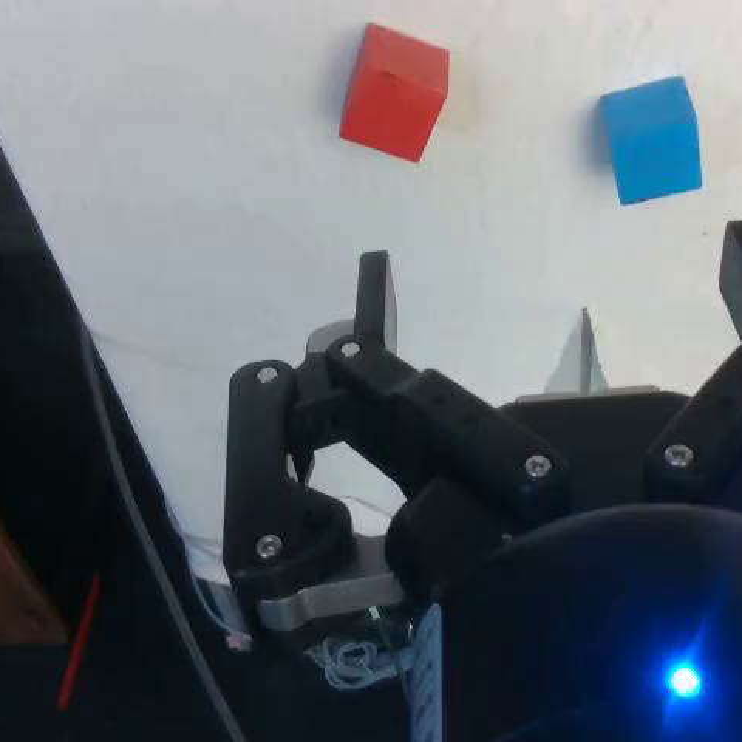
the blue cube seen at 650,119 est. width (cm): 4.8
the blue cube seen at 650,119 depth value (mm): 540
